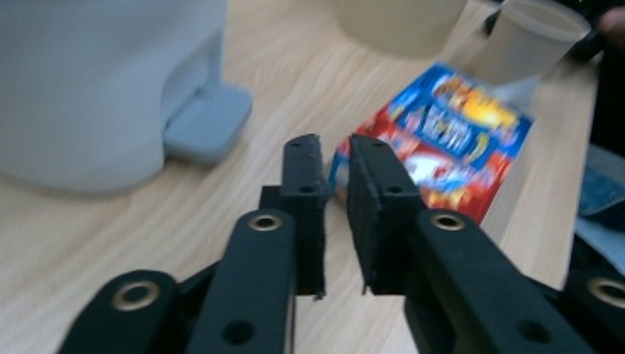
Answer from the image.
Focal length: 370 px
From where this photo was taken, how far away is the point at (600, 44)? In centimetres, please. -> 41.8cm
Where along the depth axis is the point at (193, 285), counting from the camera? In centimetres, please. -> 7.0cm
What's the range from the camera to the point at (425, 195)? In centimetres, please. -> 20.9cm
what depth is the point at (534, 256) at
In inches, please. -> 9.9in
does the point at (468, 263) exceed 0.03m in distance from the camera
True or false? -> true
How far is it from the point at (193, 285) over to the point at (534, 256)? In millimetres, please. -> 255mm
